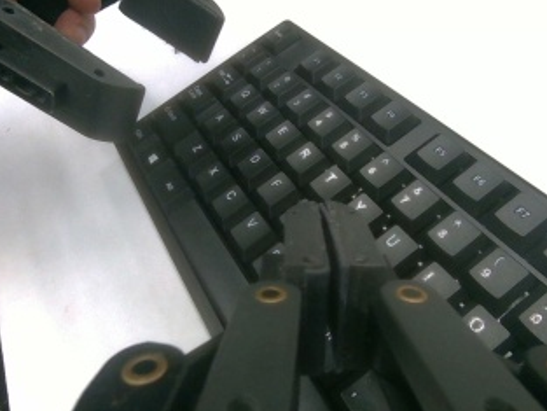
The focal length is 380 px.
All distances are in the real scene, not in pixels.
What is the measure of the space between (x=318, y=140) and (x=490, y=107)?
0.286ft

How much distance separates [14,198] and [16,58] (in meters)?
0.164

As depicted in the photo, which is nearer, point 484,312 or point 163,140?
point 484,312

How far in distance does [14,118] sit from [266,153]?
217 mm

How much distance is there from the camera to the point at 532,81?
18.2cm

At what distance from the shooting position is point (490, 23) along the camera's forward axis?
8.28 inches

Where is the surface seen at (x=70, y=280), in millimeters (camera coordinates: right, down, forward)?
(-102, 38, 194)

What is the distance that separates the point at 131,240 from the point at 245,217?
0.232 feet

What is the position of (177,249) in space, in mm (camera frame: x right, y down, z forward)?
(-42, 19, 169)

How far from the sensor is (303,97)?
188 millimetres

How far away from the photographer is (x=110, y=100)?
10.5cm

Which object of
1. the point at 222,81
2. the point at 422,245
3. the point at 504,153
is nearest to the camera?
the point at 422,245

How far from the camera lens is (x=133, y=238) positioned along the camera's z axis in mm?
197

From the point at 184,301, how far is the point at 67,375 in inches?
2.35

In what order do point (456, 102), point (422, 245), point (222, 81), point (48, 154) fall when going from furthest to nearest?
point (48, 154) → point (222, 81) → point (456, 102) → point (422, 245)

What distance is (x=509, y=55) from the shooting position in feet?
0.638

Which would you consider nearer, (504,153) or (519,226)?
(519,226)

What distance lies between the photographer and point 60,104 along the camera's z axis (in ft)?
0.362

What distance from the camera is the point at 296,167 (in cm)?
16.7

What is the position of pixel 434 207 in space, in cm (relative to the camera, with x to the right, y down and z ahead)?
(5.9, 0.1, 13.8)

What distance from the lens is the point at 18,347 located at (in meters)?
0.183

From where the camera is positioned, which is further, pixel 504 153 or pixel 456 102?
pixel 456 102

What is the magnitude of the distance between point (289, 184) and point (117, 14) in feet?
0.852
